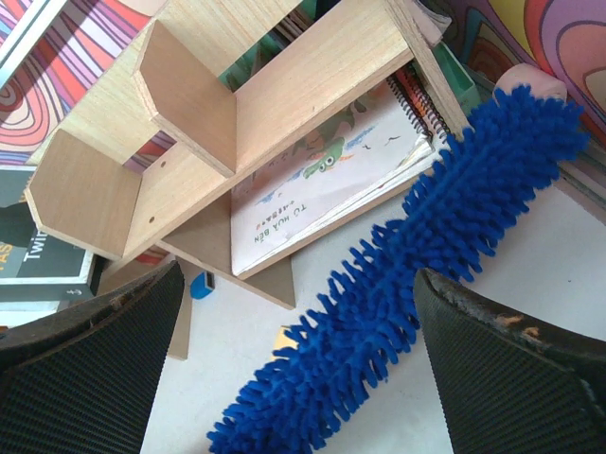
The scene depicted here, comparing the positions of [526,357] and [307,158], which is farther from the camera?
[307,158]

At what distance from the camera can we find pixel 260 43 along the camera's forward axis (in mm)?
655

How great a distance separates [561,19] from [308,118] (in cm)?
24.7

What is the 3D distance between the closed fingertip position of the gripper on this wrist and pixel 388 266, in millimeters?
201

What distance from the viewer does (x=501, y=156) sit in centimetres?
31.6

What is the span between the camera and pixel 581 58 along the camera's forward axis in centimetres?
34.8

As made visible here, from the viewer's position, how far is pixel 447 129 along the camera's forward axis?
0.369 m

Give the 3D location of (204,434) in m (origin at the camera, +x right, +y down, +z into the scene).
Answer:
(-0.147, 0.309, 0.564)

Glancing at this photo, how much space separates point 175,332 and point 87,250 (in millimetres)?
314

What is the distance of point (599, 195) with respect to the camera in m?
0.398

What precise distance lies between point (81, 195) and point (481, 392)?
45.2cm

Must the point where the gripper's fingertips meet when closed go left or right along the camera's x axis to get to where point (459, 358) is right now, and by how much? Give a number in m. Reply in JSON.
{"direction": "right", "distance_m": 0.047}

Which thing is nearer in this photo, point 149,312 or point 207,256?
point 149,312

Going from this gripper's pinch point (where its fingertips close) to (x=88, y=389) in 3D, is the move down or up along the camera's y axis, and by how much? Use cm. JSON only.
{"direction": "down", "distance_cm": 1.9}

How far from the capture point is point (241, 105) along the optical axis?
1.365 feet

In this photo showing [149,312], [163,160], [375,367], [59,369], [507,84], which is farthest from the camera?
[163,160]

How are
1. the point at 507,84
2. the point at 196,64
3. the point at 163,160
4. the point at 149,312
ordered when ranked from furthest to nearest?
1. the point at 163,160
2. the point at 507,84
3. the point at 196,64
4. the point at 149,312

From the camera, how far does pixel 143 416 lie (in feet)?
0.374

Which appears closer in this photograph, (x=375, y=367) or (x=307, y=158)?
(x=375, y=367)

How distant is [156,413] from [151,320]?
2.121ft

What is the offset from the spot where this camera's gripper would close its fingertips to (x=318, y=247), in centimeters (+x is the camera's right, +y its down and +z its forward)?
(2.8, 0.9, 44.6)

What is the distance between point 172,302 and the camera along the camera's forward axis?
138 millimetres

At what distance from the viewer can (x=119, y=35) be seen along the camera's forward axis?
0.642m

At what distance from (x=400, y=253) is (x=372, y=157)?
12.5 centimetres

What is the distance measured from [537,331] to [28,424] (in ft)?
0.346

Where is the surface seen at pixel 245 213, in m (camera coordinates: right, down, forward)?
(-0.078, -0.024, 0.517)

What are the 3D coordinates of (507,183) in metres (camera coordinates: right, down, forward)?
(0.173, -0.040, 0.315)
